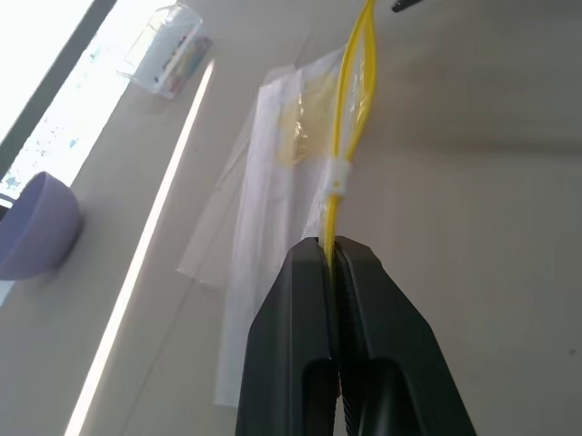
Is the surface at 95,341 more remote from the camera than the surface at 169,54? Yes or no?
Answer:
No.
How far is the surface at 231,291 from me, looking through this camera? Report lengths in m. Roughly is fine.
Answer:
Roughly 0.22 m from the viewpoint.
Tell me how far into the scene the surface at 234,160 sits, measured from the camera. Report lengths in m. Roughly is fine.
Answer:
It's about 0.28 m away.
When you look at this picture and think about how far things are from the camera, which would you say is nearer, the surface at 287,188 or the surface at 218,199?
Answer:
That would be the surface at 287,188.
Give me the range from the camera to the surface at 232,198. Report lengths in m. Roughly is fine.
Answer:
Estimated at 0.26 m.
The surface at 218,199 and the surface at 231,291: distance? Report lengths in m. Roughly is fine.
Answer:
Roughly 0.08 m.
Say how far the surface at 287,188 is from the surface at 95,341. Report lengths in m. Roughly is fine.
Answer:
That's roughly 0.22 m.
